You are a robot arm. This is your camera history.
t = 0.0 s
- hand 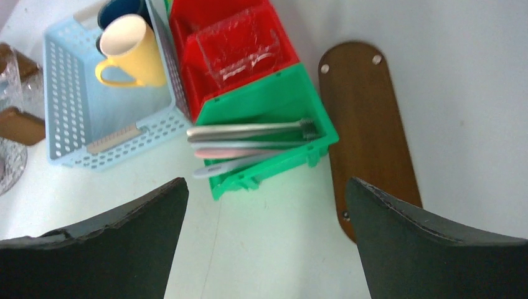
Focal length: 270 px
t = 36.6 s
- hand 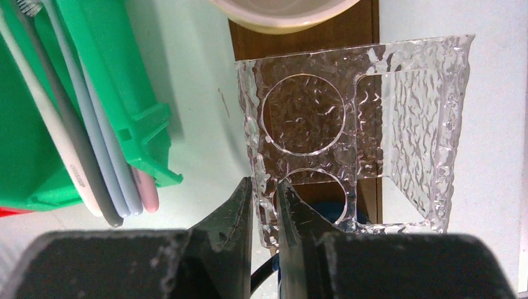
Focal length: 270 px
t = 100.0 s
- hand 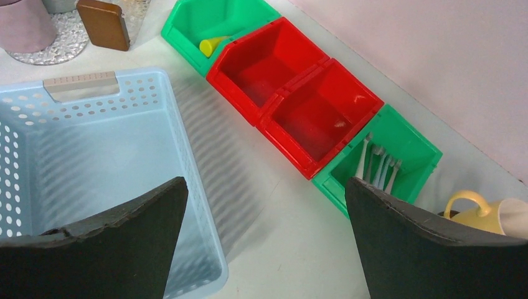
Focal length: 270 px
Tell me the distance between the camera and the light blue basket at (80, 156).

Estimated at 0.368 m.

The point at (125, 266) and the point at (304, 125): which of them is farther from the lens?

The point at (304, 125), I'd say.

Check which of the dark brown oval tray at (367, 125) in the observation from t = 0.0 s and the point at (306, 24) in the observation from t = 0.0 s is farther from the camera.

The point at (306, 24) in the observation from t = 0.0 s is the more distant one.

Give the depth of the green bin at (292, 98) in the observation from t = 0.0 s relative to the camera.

Depth: 0.402 m.

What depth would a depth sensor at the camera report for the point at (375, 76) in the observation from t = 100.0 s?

Maybe 0.600 m.

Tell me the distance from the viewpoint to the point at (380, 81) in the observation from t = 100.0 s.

That's 0.594 m.

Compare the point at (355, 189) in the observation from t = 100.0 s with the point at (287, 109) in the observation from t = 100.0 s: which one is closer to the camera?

Closer: the point at (355, 189) in the observation from t = 100.0 s

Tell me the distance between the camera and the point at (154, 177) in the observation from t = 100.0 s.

It's 0.378 m away.

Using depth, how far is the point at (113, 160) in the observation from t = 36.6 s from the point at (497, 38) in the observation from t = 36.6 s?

Estimated: 0.298 m.

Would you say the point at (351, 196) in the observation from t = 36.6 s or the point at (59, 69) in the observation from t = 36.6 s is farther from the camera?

My answer is the point at (59, 69) in the observation from t = 36.6 s.

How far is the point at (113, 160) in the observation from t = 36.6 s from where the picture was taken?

0.180 m or so.

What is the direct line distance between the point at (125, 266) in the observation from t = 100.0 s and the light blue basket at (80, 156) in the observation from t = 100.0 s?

Somewhere around 0.354 m.

